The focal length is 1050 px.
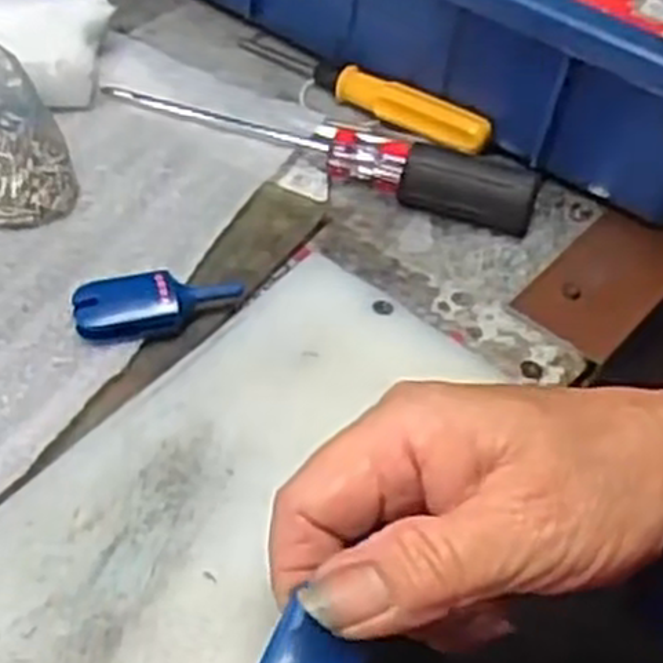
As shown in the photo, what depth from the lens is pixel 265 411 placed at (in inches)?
12.94

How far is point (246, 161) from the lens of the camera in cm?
41.4

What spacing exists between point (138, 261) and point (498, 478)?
181 mm

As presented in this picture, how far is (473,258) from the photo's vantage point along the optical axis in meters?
0.401

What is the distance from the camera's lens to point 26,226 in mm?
379

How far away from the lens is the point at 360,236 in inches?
15.98

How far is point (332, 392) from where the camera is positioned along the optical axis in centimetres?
33.8

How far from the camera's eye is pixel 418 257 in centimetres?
39.9

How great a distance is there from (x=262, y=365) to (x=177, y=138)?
12.4 centimetres

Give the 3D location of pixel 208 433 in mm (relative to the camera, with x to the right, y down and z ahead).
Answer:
(-38, 32, 320)

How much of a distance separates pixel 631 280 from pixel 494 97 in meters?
0.091

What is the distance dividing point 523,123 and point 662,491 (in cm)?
21.1

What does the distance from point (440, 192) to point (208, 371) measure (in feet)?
0.406

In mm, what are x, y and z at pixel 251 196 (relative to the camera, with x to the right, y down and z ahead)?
(-31, -51, 400)

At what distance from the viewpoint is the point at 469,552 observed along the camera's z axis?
0.755 feet

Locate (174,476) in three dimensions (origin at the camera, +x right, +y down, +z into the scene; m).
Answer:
(-0.047, 0.044, 0.310)

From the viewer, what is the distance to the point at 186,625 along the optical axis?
27.7cm
